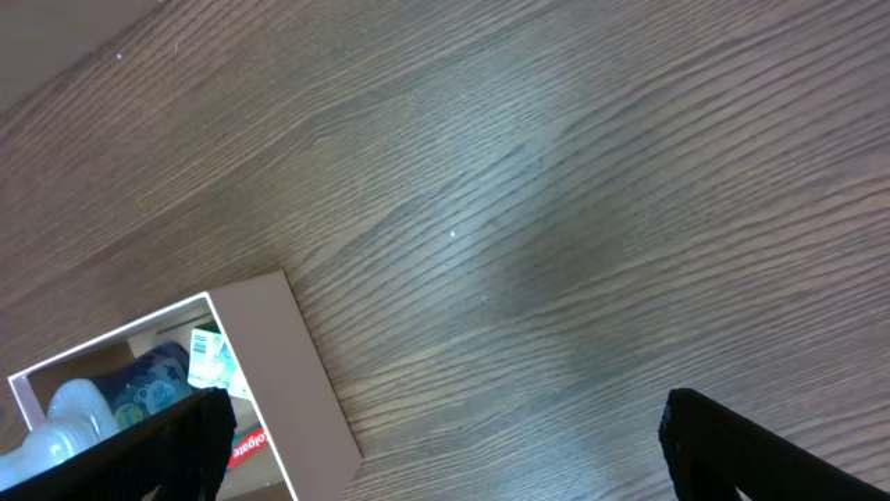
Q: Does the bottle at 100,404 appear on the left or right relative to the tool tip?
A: left
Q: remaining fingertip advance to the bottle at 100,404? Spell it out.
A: eighteen centimetres
